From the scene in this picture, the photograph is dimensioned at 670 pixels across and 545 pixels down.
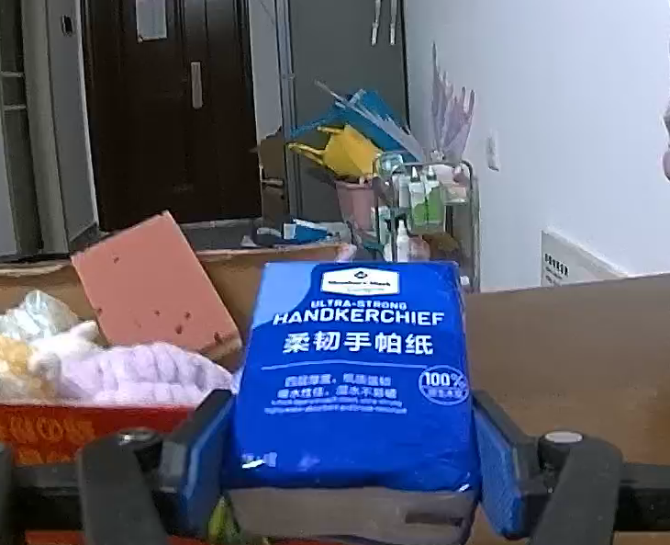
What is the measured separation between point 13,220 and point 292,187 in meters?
1.56

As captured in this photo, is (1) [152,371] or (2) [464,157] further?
(2) [464,157]

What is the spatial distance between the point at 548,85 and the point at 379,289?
52.52 inches

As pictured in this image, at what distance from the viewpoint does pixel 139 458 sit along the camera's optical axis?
9.8 cm

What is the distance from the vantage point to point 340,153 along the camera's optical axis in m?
2.57

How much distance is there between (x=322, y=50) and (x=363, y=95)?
0.41 metres

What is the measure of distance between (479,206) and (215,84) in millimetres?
3047

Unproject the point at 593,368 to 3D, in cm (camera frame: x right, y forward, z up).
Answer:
(15.7, 39.3, -5.9)

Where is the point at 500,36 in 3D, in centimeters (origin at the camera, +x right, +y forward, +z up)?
(41.7, 161.9, 59.3)

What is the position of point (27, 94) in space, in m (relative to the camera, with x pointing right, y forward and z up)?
(-1.819, 3.655, 1.033)

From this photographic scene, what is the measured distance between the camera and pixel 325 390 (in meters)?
0.14

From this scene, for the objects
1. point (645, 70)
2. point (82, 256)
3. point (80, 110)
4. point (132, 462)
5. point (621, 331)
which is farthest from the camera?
point (80, 110)

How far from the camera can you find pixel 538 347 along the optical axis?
0.43 metres

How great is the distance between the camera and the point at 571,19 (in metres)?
1.19

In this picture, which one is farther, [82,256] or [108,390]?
[82,256]

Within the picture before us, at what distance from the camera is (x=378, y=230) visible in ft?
7.61

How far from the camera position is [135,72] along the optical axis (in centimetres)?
444.0

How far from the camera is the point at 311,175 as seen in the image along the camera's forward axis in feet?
9.54

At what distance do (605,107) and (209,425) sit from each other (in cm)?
114.6

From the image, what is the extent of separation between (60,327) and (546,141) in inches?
47.96

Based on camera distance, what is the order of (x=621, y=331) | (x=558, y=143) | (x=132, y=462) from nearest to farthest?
(x=132, y=462)
(x=621, y=331)
(x=558, y=143)

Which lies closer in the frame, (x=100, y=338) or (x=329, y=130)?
(x=100, y=338)

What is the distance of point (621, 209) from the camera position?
1.08 m
